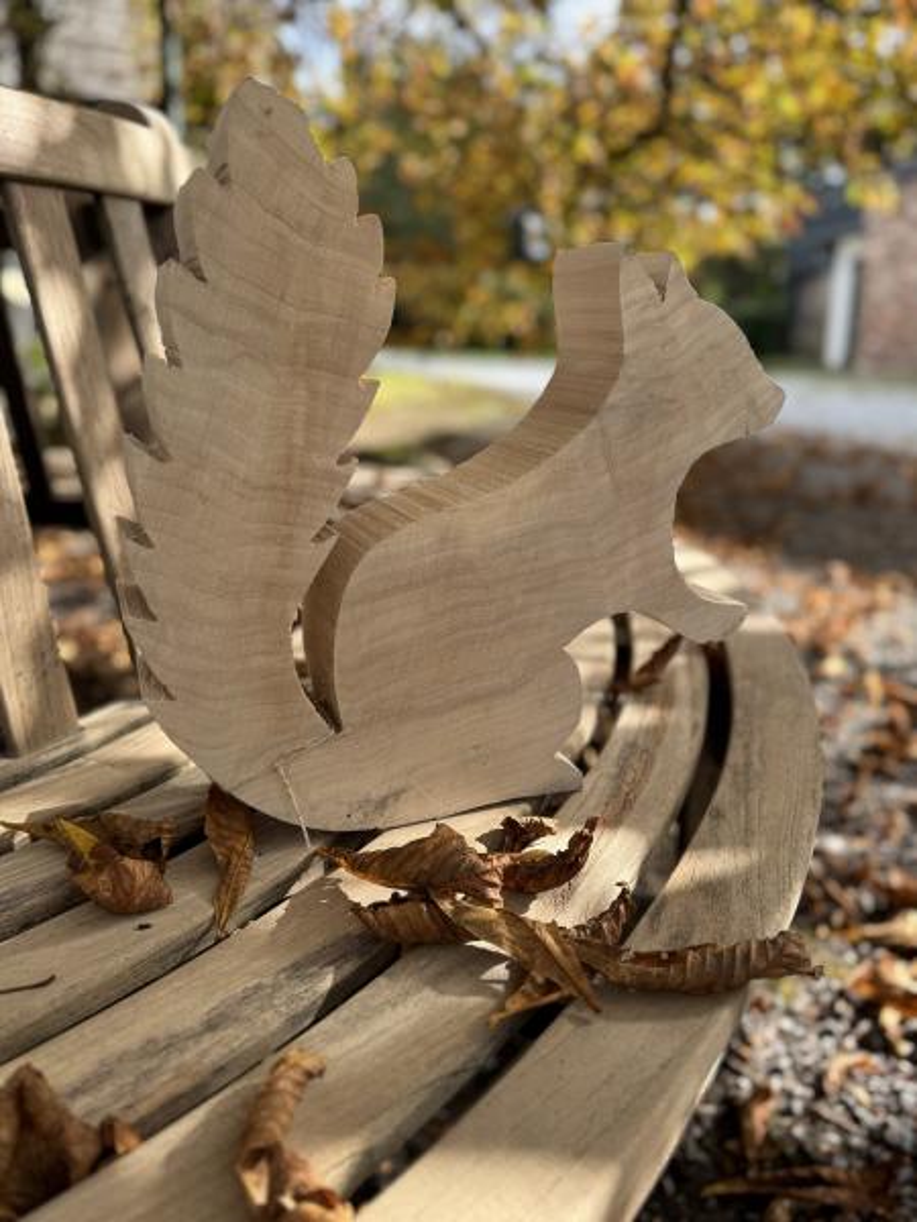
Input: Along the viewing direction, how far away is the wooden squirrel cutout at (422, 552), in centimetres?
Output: Looks like 79.8cm.
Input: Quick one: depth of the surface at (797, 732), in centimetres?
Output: 96.6cm or so.
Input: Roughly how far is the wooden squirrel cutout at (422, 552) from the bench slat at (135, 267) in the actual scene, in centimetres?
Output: I'd say 40.3cm.
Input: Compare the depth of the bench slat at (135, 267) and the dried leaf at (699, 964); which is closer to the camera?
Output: Going with the dried leaf.
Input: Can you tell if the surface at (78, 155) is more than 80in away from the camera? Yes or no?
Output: No
